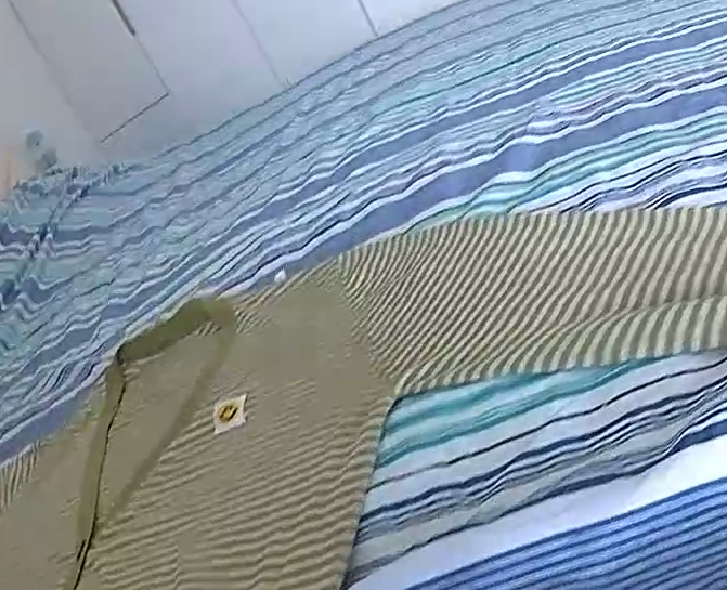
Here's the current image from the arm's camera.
A string stretched from pixel (x=660, y=309) to pixel (x=207, y=526) would measure 266mm.
Pixel (x=691, y=82) lies at roughly 522mm from the camera.
The scene depth at pixel (x=207, y=526) is 351mm.
The estimated distance from pixel (x=189, y=336) to pixel (x=246, y=164) is 582mm.
Relative to the camera, pixel (x=516, y=571) sits at a depth of 214mm.
In this image, the depth of pixel (x=660, y=309) is roughly 294mm.
